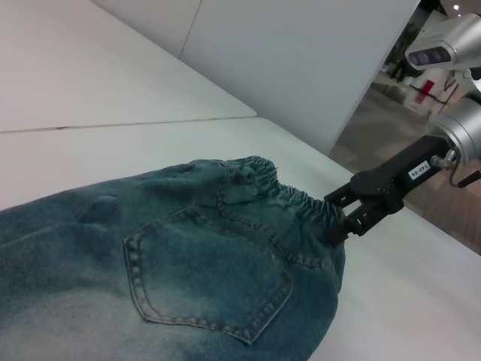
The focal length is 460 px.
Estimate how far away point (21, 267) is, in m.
0.285
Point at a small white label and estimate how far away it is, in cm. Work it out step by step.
Position in the image: (423, 167)
Endpoints: (410, 176), (428, 164)
Apparent span = sqrt((428 - 410)**2 + (176 - 164)**2) = 22 px
Real span ~ 2.2 cm
Depth = focal length * real span / apparent span = 460 * 2.2 / 22 = 46.0 cm
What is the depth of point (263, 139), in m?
0.750
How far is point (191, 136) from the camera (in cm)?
61.7
